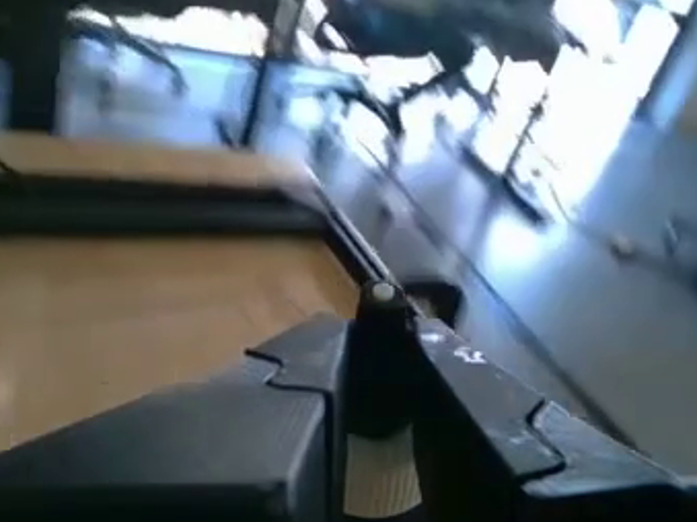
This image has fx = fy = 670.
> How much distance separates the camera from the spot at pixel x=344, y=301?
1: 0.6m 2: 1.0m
1
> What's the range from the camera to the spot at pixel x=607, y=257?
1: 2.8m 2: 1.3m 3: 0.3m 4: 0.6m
1
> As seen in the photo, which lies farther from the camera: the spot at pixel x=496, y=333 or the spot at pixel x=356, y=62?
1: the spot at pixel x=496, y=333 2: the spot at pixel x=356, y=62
2
